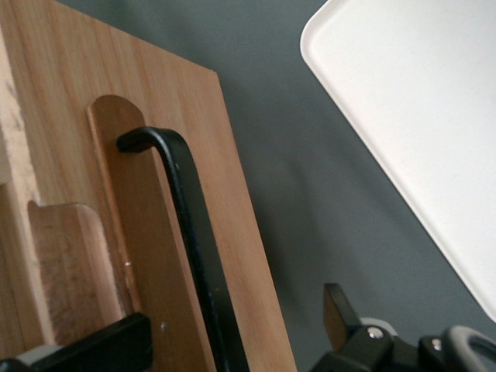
For the fingers to line up with the handle @ (218, 311), the hand should shift 5 mm left.
